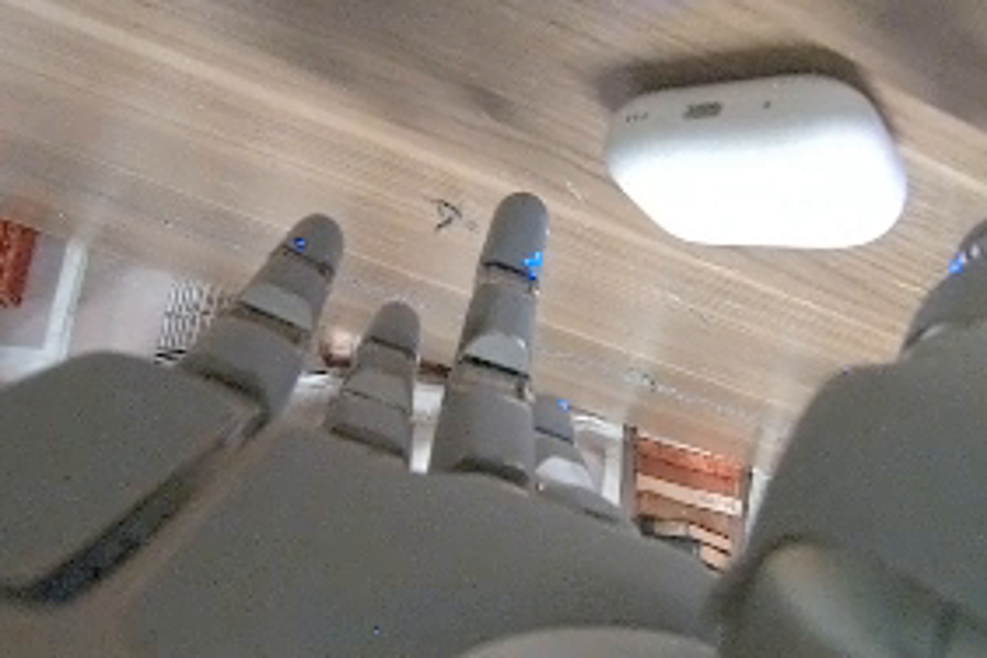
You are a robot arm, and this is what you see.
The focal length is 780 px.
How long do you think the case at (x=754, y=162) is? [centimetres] 5.9 cm.
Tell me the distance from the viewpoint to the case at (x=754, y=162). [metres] 0.151 m.
